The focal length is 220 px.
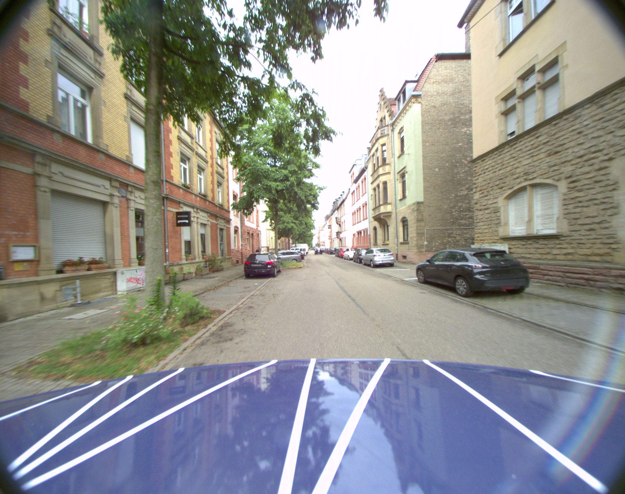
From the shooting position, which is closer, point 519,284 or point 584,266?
point 519,284

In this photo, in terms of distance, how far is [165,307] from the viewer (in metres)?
4.88

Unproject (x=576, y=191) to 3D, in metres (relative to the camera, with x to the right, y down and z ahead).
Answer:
(7.66, -1.68, 6.41)

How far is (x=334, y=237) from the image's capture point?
66017 mm

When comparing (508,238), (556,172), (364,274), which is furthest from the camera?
(364,274)

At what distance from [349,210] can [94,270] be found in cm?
4200

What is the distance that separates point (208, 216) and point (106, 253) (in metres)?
7.95

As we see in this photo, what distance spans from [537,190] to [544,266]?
262 centimetres

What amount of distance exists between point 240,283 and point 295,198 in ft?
35.8

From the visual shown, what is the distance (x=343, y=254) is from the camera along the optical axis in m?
30.2

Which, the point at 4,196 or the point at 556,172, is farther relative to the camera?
the point at 556,172

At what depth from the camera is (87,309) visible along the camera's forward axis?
652 cm

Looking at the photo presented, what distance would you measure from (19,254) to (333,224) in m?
62.0

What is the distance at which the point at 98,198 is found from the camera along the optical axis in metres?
7.47

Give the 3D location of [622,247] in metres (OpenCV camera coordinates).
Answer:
(7.75, -0.05, 5.51)

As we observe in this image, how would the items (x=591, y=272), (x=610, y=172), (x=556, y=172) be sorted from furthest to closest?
(x=556, y=172) > (x=591, y=272) > (x=610, y=172)

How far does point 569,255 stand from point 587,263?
46 cm

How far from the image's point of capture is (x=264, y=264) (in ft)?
39.5

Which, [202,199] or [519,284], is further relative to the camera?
[202,199]

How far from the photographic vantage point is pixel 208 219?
15.4 meters

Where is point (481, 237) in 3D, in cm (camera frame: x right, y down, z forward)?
(764, -54, 1001)

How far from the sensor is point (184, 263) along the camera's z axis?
12.1 meters

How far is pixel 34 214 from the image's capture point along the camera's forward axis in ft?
18.6
